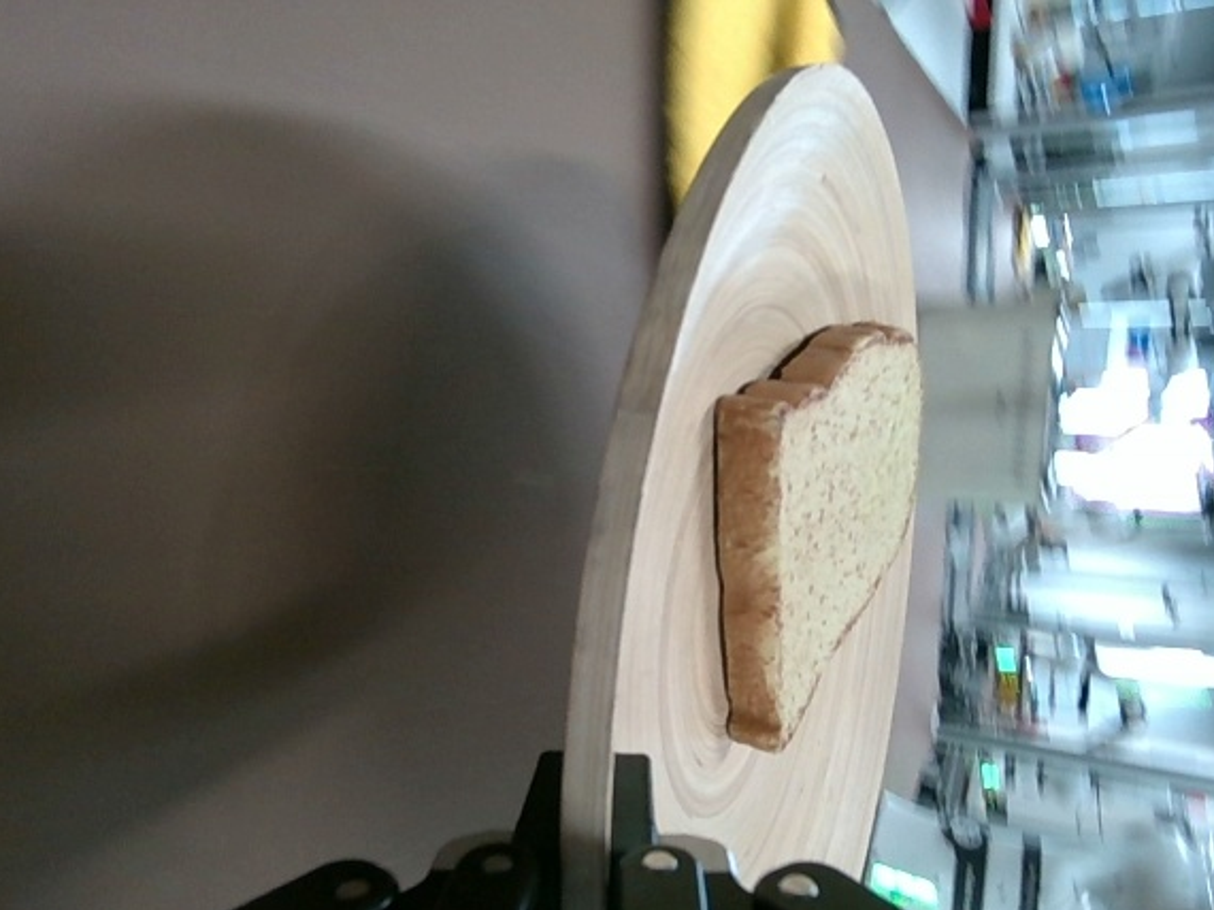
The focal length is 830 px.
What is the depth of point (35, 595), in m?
0.160
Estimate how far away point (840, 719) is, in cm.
34.1
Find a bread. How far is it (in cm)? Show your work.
Position in the image: (821, 531)
Opposite edges: (817, 331), (817, 678)
Size in the image = 678 - 331 = 347 px
True size ≈ 11.4 cm
Depth = focal length × true size / size in the image = 830 × 11.4 / 347 = 27.3 cm
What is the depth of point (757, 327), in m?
0.232
